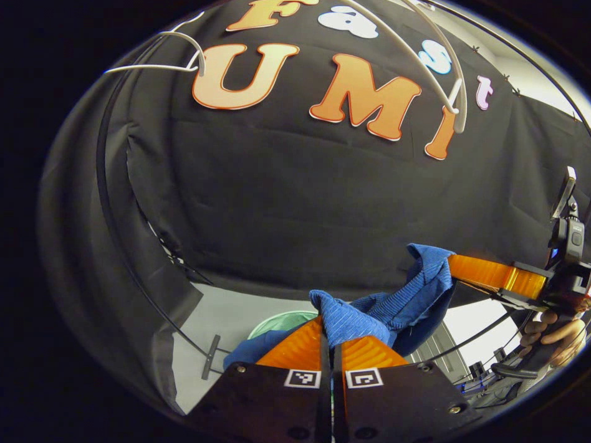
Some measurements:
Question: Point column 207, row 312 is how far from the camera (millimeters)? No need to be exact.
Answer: Approximately 931 mm

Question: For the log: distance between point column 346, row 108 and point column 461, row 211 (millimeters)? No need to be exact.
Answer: Approximately 771 mm

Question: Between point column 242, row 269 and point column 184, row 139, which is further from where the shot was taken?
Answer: Point column 242, row 269

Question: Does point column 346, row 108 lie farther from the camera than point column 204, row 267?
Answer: No

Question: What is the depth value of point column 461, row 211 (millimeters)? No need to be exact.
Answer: Approximately 725 mm

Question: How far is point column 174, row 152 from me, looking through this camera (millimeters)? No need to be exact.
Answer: Approximately 577 mm

